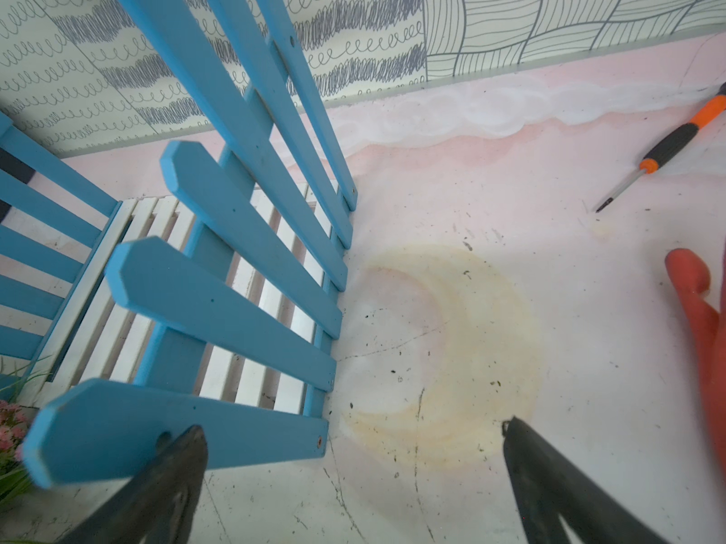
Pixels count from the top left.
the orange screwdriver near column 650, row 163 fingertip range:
28 cm
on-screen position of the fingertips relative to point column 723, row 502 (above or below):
above
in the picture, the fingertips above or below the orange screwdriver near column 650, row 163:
below
